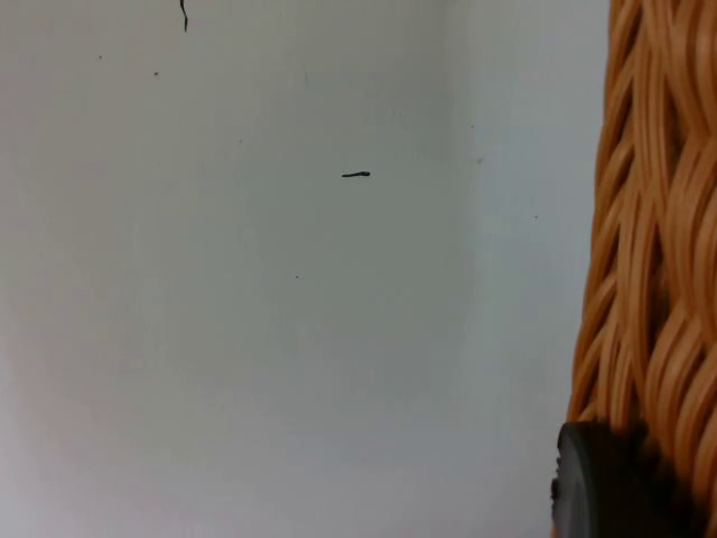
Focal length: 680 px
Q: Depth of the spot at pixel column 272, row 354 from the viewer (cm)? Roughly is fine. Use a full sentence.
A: As far as I can tell, the spot at pixel column 272, row 354 is 33 cm from the camera.
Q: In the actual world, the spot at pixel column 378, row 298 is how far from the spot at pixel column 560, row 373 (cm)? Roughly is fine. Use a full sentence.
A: The spot at pixel column 378, row 298 and the spot at pixel column 560, row 373 are 13 cm apart.
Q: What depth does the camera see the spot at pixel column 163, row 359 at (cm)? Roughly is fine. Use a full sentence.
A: From where the picture was taken, the spot at pixel column 163, row 359 is about 31 cm away.
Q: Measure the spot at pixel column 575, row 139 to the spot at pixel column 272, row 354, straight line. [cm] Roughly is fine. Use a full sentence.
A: The estimated distance from the spot at pixel column 272, row 354 to the spot at pixel column 575, row 139 is 20 cm.
